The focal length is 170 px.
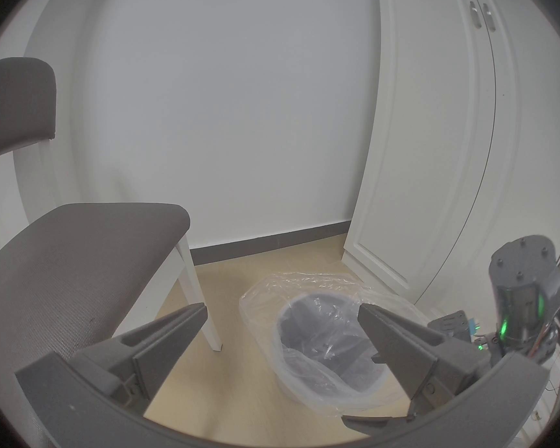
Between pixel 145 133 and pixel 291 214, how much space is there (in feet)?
2.23

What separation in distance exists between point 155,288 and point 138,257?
0.06 metres

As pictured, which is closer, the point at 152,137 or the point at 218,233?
the point at 152,137

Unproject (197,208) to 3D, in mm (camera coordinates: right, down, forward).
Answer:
(-319, -60, 601)

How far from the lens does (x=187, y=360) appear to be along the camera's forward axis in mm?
357

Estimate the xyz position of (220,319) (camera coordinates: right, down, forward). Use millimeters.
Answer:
(-201, 322, 497)

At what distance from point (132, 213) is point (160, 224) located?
6.4cm

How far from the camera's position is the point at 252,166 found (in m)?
0.62

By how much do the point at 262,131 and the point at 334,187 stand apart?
46.5cm

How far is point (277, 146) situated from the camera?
624 mm

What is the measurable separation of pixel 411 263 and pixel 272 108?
73.6 cm

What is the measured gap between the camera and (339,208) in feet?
3.02

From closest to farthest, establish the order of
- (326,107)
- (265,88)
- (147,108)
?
(147,108) < (265,88) < (326,107)

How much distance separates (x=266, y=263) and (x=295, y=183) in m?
0.39

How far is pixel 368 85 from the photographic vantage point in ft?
2.06

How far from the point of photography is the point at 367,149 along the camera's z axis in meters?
0.81

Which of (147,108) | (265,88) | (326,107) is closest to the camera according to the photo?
(147,108)

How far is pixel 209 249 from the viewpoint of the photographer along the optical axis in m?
0.70

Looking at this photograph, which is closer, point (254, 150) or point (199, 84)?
point (199, 84)

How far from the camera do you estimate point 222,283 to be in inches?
25.10

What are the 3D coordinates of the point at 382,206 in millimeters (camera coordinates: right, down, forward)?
(373, -65, 547)

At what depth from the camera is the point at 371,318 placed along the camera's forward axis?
0.08m

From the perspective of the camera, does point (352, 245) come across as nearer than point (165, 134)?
No
